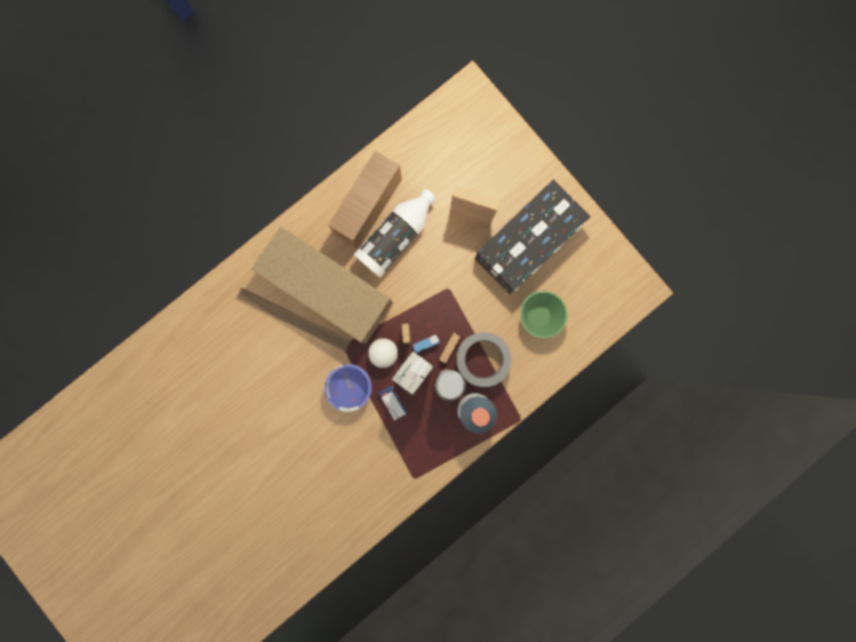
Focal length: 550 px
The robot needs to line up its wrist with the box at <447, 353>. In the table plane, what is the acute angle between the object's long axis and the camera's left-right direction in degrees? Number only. 62
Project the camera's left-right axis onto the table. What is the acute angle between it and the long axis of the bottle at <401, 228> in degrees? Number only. 49
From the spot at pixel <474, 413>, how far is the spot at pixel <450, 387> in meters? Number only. 0.063
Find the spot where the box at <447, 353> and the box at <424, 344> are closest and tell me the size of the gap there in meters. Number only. 0.016
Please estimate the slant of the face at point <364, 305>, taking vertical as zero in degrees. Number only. 90
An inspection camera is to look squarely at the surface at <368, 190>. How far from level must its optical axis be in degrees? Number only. 90
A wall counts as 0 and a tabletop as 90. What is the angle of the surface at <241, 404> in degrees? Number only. 90
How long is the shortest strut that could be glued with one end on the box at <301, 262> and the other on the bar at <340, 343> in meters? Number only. 0.012
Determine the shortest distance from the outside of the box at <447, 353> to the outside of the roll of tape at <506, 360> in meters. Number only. 0.009
